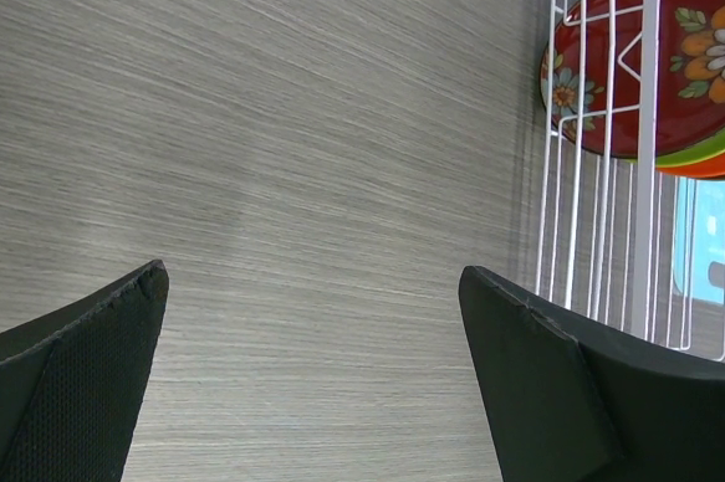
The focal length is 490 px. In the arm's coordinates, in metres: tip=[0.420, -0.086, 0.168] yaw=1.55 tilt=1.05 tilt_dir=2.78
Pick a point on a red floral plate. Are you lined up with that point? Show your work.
Red floral plate: at (690, 113)
Going straight down, the gripper lands at: (187, 261)
Offset right in the picture: about 0.335 m
Offset up in the picture: about 0.107 m
Picture right, in the arm's axes = (cos(yaw), sin(yaw)) = (cos(1.55), sin(1.55)) = (0.021, 1.000)
Picture up, in the arm's axes = (-sin(yaw), cos(yaw)) = (-1.000, 0.021)
Move = offset right * picture right + offset up * picture up = 0.335 * (0.021, 1.000) + 0.107 * (-1.000, 0.021) = (-0.100, 0.337) m
Target = tip + move = (0.420, -0.086) + (-0.100, 0.337) = (0.320, 0.251) m
Length of the move = sqrt((-0.100)^2 + 0.337^2) = 0.352 m
Lined up (within 0.02 m)? 0.352 >= 0.02, so no
